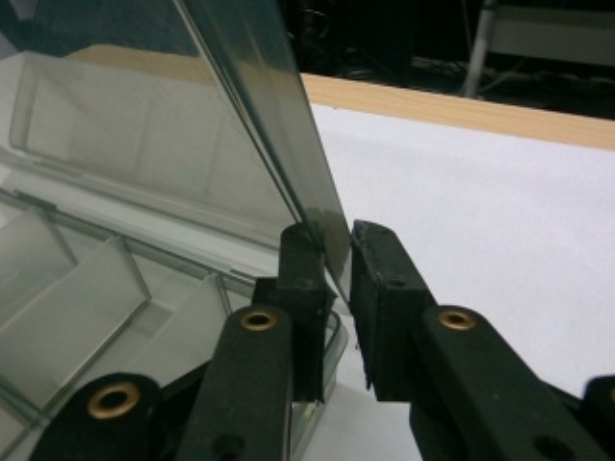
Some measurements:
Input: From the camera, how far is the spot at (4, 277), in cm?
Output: 17.5 cm
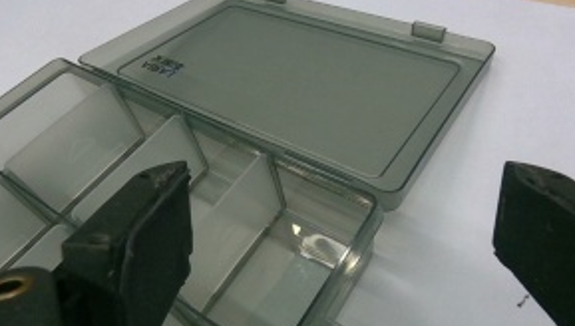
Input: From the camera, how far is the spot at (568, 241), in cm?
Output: 7.3 cm
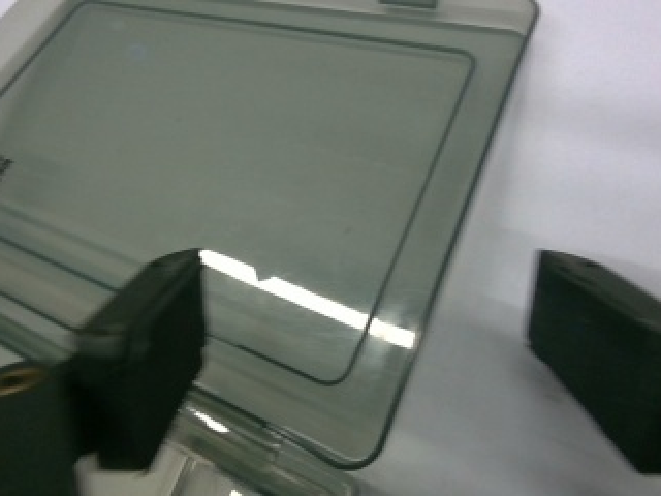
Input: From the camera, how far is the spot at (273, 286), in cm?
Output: 13.2 cm
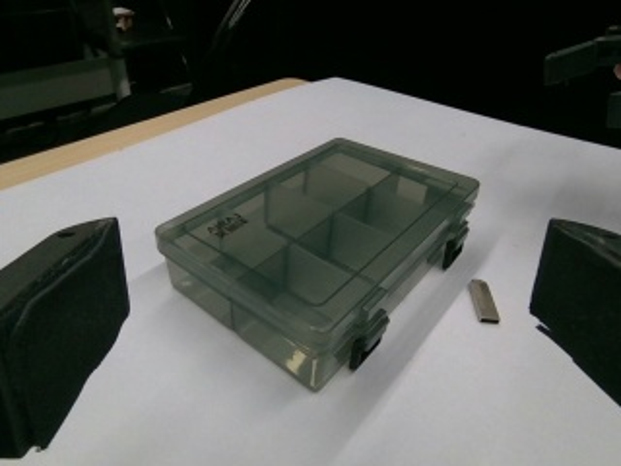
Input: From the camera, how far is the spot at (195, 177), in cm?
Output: 40.1 cm
